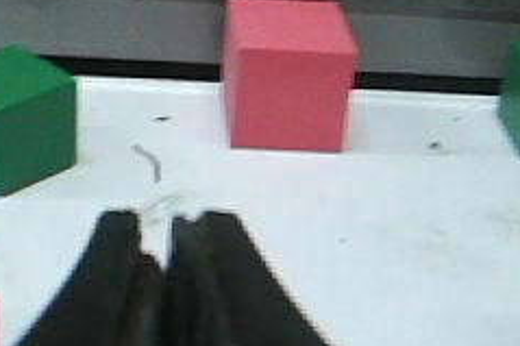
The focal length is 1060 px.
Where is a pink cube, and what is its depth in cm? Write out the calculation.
Position in the image: (292, 48)
Edges: (286, 149), (291, 1)
Span in pixels = √((291 − 286)² + (149 − 1)²) = 148 px
True span ≈ 7.9 cm
Distance = focal length × true span / span in pixels = 1060 × 7.9 / 148 = 56.6 cm
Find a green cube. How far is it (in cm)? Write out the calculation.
Position in the image: (7, 99)
Edges: (7, 46), (7, 192)
Span in pixels = 192 − 46 = 146 px
True span ≈ 7.1 cm
Distance = focal length × true span / span in pixels = 1060 × 7.1 / 146 = 51.5 cm
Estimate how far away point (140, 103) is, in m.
0.584
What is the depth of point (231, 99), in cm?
55.3
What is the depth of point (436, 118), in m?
0.593
